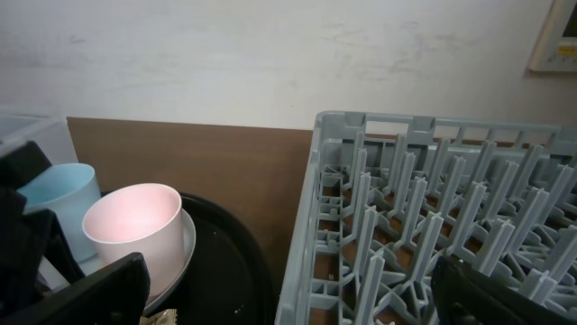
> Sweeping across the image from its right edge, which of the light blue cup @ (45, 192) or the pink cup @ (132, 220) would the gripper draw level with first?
the pink cup
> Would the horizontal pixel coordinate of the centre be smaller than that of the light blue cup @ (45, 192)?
no
